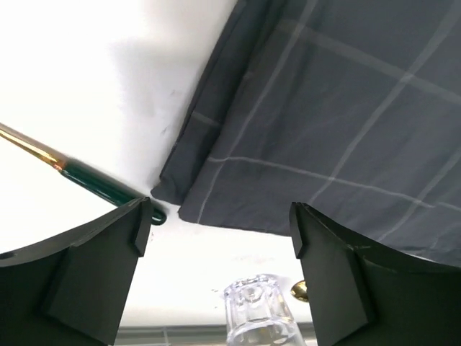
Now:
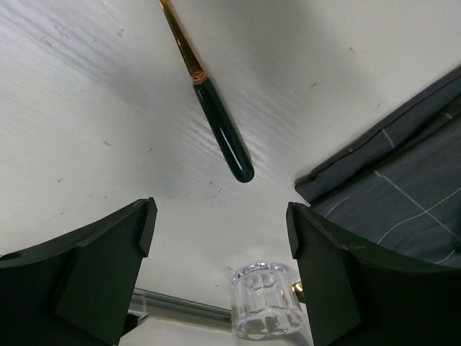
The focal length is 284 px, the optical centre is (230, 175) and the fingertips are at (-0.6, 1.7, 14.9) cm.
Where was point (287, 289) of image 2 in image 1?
[272, 300]
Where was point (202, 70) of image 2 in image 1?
[59, 160]
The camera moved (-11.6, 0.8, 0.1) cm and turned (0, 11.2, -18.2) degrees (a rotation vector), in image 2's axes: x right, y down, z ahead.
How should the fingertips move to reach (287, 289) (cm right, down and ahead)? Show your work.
Same point in image 1: (272, 300)
Lens distortion: small
With the camera's turn undone = (272, 300) rotated by (0, -11.2, 18.2) degrees = (176, 299)
Shift in x = 176 − 287 = -111 px
Pixels from centre = 176 − 230 = -54 px
Depth = (focal length × move right − pixels from centre × move ahead) / shift = (284 × (-11.6) − (-54) × 0.1) / (-111) = (-3294.4 − (-5.4)) / (-111) = -3289 / (-111) = 29.6 cm
Right of the camera = (x − centre x) × depth / focal length = (287 − 230) × 29.6 / 284 = 5.9 cm
Down from the camera = (y − centre y) × depth / focal length = (289 − 175) × 29.6 / 284 = 11.9 cm
Offset = (right, down, depth) − fingertips = (5.9, 11.9, 29.6) − (-0.6, 1.7, 14.9) = (6.5, 10.2, 14.7) cm
Is that point where the fingertips would close? no
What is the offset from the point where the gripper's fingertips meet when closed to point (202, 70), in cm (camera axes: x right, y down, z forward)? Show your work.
Same point in image 1: (59, 160)
Lens distortion: small
With the camera's turn undone = (59, 160) rotated by (0, -11.2, 18.2) degrees = (-11, 87)
Shift in x = -11 − 202 = -213 px
Pixels from centre = -11 − 230 = -241 px
Depth = (focal length × move right − pixels from centre × move ahead) / shift = (284 × (-11.6) − (-241) × 0.1) / (-213) = (-3294.4 − (-24.1)) / (-213) = -3270.3 / (-213) = 15.4 cm
Right of the camera = (x − centre x) × depth / focal length = (202 − 230) × 15.4 / 284 = -1.5 cm
Down from the camera = (y − centre y) × depth / focal length = (70 − 175) × 15.4 / 284 = -5.7 cm
Offset = (right, down, depth) − fingertips = (-1.5, -5.7, 15.4) − (-0.6, 1.7, 14.9) = (-0.9, -7.4, 0.5) cm
Is that point where the fingertips would close? no
